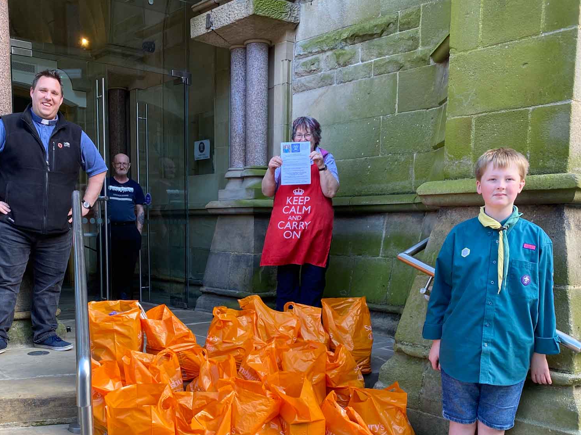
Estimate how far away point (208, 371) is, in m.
3.025
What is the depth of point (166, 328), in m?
3.408
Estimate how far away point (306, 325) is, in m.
3.836
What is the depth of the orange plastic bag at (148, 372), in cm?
282.8
